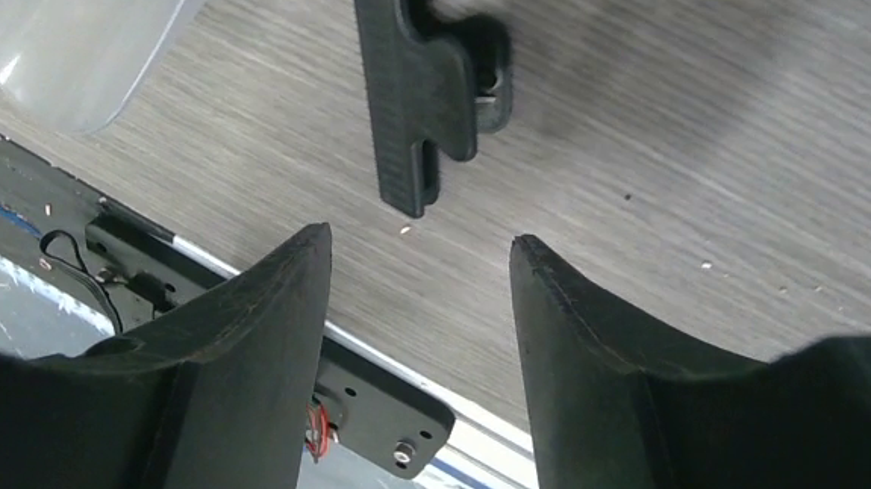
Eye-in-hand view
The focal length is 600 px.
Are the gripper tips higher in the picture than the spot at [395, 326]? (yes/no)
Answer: Yes.
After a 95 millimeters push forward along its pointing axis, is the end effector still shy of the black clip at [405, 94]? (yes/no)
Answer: No.
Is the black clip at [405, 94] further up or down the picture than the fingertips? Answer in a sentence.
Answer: The black clip at [405, 94] is further up in the picture.
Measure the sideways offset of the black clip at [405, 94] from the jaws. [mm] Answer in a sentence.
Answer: With respect to the gripper tips, the lateral displacement of the black clip at [405, 94] is 4 millimeters to the left.
